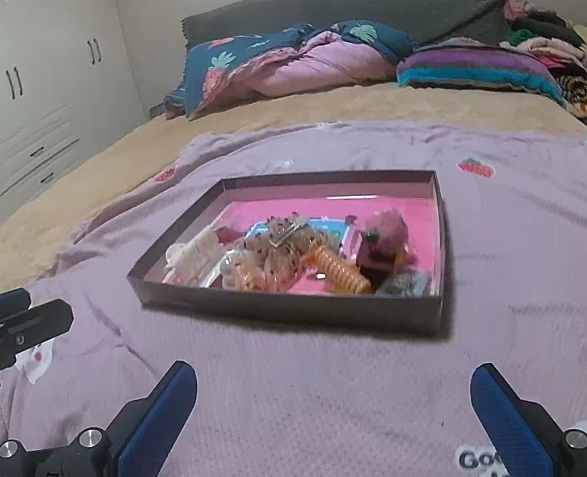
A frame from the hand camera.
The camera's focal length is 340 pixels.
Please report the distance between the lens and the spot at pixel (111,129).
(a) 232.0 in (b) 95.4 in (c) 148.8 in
(b) 95.4 in

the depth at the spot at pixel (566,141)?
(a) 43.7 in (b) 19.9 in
(b) 19.9 in

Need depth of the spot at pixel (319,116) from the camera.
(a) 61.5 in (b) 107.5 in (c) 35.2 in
(c) 35.2 in

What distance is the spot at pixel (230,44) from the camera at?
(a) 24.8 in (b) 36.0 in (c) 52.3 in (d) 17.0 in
(c) 52.3 in

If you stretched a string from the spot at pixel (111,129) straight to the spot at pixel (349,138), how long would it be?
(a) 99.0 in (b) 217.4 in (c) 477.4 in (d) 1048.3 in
(a) 99.0 in

